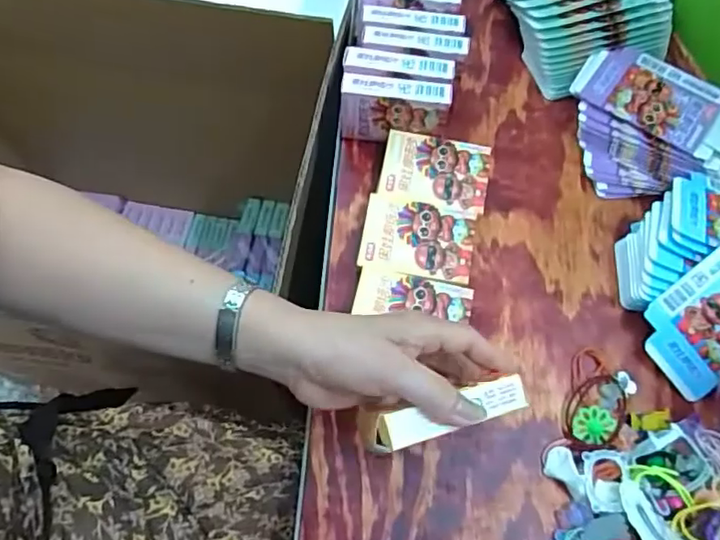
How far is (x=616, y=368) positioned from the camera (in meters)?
0.47

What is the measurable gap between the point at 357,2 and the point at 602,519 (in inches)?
18.38

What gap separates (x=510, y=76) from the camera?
0.58 meters

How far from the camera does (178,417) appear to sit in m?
0.49

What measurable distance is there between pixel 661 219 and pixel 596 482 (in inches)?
8.62

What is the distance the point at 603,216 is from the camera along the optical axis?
523 millimetres

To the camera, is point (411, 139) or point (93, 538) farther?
point (411, 139)

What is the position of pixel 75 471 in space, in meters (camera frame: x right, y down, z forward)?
(-0.183, 0.130, 0.385)

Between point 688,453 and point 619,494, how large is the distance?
6.0cm

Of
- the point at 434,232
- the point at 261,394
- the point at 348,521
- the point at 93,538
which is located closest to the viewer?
the point at 93,538

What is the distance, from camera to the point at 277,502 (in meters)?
0.46

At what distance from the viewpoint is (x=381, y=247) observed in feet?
1.57

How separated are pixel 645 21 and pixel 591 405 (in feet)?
1.21

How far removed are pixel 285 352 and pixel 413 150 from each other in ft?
0.82

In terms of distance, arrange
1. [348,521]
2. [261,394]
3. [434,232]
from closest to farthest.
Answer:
[348,521] → [434,232] → [261,394]

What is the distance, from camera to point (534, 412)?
0.46m

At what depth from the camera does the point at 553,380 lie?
46.3cm

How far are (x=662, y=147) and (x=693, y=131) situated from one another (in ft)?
0.10

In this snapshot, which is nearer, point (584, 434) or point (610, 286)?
point (584, 434)

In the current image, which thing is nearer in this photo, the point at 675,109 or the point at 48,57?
the point at 675,109

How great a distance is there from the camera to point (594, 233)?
20.34 inches

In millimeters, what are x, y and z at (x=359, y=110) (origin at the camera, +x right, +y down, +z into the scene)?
(0, -137, 504)

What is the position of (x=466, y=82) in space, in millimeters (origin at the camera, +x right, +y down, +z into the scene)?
(105, -185, 574)
